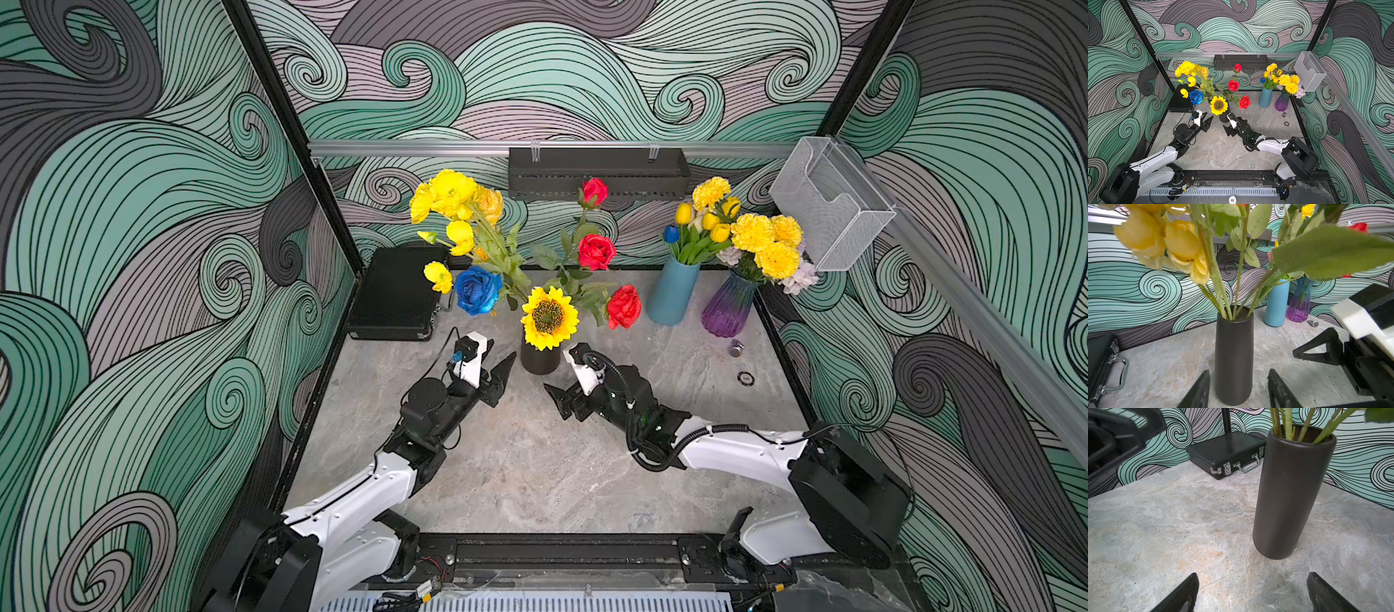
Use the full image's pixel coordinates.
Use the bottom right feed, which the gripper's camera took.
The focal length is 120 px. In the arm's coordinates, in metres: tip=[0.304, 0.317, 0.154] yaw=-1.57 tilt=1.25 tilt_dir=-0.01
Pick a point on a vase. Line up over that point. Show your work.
Vase: at (1292, 495)
Going straight down, the gripper lands at: (1248, 610)
Gap right in the image ≈ 0.050 m
Gap up in the image ≈ 0.085 m
Image right, in the arm's axes = (cos(yaw), sin(yaw)) = (cos(-1.57), sin(-1.57)) = (0.001, -1.000)
Image up, in the arm's axes = (-sin(yaw), cos(yaw)) = (1.000, 0.001)
Move = gap right × image right + gap up × image up = 0.050 × (0.001, -1.000) + 0.085 × (1.000, 0.001) = (0.085, -0.050) m
Target = tip + move = (0.304, 0.317) + (0.085, -0.050) = (0.389, 0.267) m
Length of the move = √(0.085² + (-0.050)²) = 0.099 m
Lined up before the move (within 0.02 m)? 0.099 ≥ 0.02, so no
